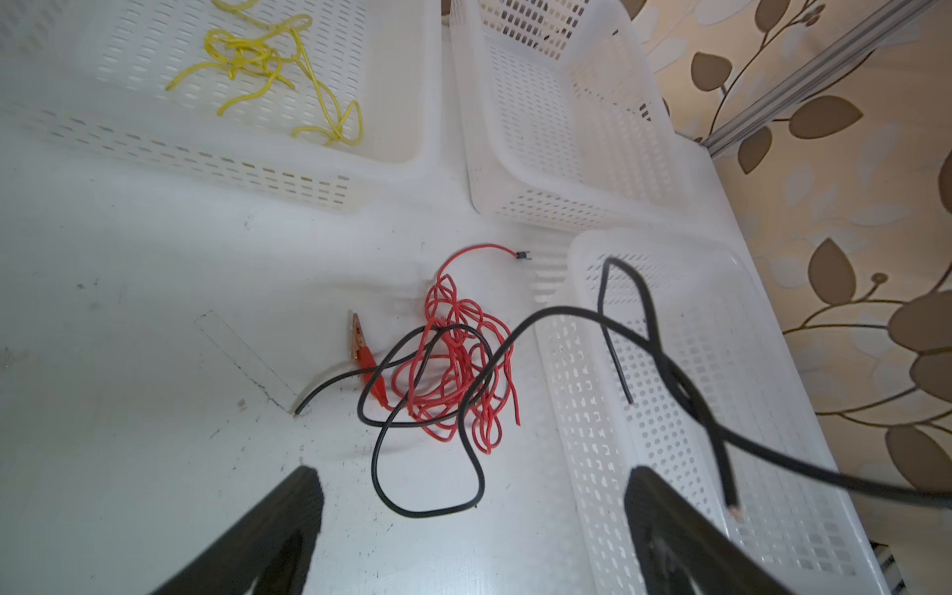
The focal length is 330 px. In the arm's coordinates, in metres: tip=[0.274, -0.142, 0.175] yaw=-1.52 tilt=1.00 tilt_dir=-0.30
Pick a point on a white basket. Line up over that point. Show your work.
White basket: at (798, 531)
Spot straight below the gripper: (357, 479)
Offset right in the picture: about 0.396 m
Offset up in the picture: about -0.048 m
Picture right, in the arm's axes = (cos(yaw), sin(yaw)) = (cos(-1.52), sin(-1.52)) = (0.051, -0.999)
Picture up, in the arm's axes = (-sin(yaw), cos(yaw)) = (0.999, 0.051)
Move = offset right * picture right + offset up * picture up = 0.396 * (0.051, -0.999) + (-0.048) * (0.999, 0.051) = (-0.028, -0.398) m
New position = tip + move = (0.274, -0.142) + (-0.028, -0.398) = (0.246, -0.540) m
Length of the move = sqrt((-0.028)^2 + (-0.398)^2) = 0.399 m
Lined up already (within 0.02 m)? 0.399 >= 0.02, so no
